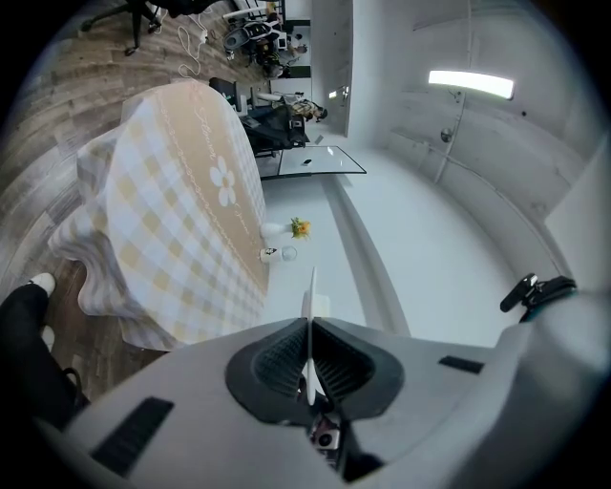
- Determine the additional camera distance of the spot at [380, 302] over the spot at [206, 187]. Roughly is fine. Spell it out.
- Forty-eight centimetres.
- Which one is more distant from the lens: the spot at [318, 147] or the spot at [392, 200]?
- The spot at [318, 147].
- Find the depth of the spot at [240, 292]. Roughly is fine. Spell it out.
- Fifty centimetres.
- Is the spot at [347, 170] further away from the camera than the spot at [178, 239]? True or false?
- True.
- Give me the direct distance from the spot at [178, 239] to the spot at [206, 187]. Roughly is fine. Spell it out.
- Eighteen centimetres.
